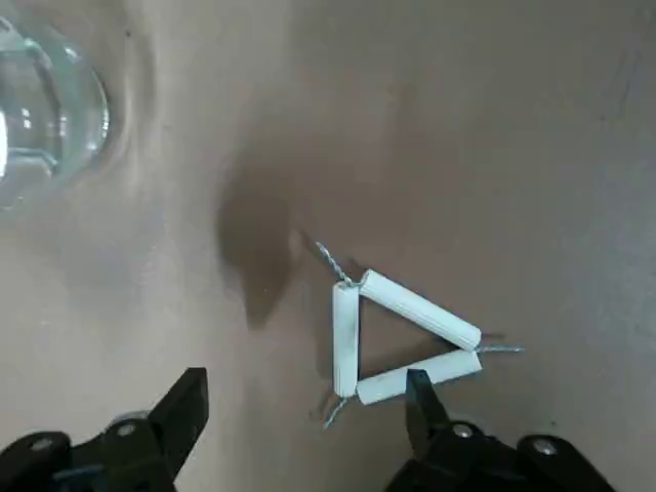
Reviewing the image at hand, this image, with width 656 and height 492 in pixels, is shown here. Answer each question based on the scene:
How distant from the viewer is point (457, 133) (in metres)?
0.149

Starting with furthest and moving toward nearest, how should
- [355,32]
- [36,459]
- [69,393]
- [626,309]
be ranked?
[69,393]
[626,309]
[355,32]
[36,459]

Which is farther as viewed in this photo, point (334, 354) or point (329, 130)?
point (334, 354)

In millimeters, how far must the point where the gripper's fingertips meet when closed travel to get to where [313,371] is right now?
35

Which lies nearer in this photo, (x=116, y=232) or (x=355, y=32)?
(x=355, y=32)

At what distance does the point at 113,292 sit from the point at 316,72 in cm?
13.3

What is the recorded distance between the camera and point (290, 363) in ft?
0.621

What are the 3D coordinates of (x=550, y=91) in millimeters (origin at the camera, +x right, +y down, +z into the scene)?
(80, -58, 142)

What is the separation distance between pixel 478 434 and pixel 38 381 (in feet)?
0.712

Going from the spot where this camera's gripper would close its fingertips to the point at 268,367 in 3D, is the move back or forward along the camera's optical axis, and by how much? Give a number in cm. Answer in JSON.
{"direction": "forward", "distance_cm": 3.5}

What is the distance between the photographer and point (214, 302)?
0.594ft

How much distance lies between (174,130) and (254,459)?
0.170 metres

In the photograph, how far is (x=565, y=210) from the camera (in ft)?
0.511

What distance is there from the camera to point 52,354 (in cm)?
19.8

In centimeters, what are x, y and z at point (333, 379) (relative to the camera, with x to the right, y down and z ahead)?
(0.2, 6.1, 18.9)

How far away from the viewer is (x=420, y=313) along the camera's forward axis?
6.71 inches

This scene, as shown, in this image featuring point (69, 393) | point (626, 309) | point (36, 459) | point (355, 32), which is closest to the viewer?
point (36, 459)

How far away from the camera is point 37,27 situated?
13.7 cm

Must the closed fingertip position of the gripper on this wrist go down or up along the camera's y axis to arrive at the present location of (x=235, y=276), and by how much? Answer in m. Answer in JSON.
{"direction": "up", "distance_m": 0.040}

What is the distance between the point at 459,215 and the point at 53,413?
0.754ft

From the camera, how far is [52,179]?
14.3 centimetres

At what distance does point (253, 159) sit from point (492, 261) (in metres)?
0.106

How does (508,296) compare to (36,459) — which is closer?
(36,459)

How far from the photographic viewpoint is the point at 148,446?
0.303 feet

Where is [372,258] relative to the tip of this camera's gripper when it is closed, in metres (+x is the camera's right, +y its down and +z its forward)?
(0.026, -0.048, 0.013)

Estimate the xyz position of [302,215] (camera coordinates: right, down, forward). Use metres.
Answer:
(-0.011, -0.015, 0.164)

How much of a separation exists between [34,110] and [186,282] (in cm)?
8.4
